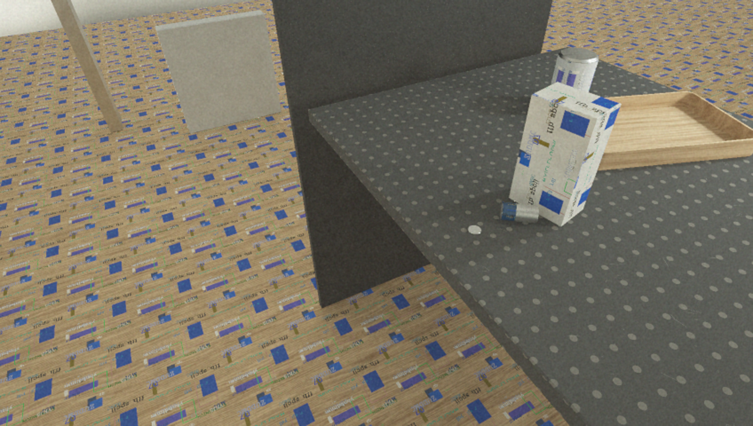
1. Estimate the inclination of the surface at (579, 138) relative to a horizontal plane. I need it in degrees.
90
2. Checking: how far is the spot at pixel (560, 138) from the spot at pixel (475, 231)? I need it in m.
0.17
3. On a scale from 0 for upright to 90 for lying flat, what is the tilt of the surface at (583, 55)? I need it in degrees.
89
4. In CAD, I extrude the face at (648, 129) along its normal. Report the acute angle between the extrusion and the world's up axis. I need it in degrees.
0
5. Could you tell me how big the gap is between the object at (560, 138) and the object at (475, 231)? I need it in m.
0.09
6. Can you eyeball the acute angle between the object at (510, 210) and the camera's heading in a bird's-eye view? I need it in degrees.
78
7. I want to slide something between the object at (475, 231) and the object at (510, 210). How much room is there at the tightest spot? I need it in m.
0.04
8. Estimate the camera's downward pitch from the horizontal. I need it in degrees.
40
